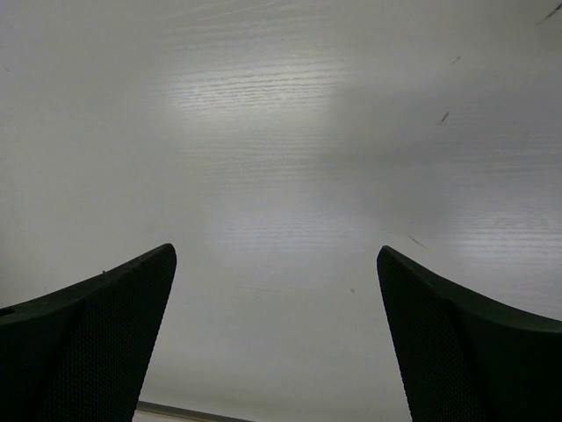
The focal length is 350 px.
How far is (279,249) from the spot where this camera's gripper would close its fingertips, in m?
0.161

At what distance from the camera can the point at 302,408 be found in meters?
0.379

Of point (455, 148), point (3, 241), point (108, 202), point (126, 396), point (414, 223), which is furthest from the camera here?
point (3, 241)

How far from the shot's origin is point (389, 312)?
0.434ft

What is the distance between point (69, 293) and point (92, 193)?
0.285 meters

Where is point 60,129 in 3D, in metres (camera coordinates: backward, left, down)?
(-0.320, 0.215, -0.074)

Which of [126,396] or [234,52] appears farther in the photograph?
[234,52]

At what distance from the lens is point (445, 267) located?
0.909ft

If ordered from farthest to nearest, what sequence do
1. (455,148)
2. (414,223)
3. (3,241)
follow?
(3,241) > (414,223) > (455,148)

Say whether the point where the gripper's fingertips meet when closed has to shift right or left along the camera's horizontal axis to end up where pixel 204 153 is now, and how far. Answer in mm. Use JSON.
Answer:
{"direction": "left", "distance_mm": 66}

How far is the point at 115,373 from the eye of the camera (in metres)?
0.099

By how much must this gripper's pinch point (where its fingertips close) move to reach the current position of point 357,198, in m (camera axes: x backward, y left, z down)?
(-0.125, -0.060, -0.027)

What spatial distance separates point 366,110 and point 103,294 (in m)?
0.210

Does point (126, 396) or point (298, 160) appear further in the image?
point (298, 160)

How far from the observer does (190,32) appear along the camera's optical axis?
10.14 inches

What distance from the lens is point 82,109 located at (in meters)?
0.306

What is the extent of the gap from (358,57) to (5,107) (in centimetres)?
33.2

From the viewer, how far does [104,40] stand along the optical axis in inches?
10.89

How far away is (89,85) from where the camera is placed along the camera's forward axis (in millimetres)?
295

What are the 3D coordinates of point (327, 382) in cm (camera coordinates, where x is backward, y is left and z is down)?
(-35.6, -4.0, 18.1)

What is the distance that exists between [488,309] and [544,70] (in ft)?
0.671

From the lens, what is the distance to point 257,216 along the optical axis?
302mm

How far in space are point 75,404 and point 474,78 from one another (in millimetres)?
260

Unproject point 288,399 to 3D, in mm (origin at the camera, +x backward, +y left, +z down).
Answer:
(-379, 1, 211)

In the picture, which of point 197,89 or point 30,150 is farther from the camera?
point 30,150

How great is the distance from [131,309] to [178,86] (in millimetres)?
215

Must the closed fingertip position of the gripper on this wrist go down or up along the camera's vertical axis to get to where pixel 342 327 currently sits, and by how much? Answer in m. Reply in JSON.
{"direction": "down", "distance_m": 0.093}
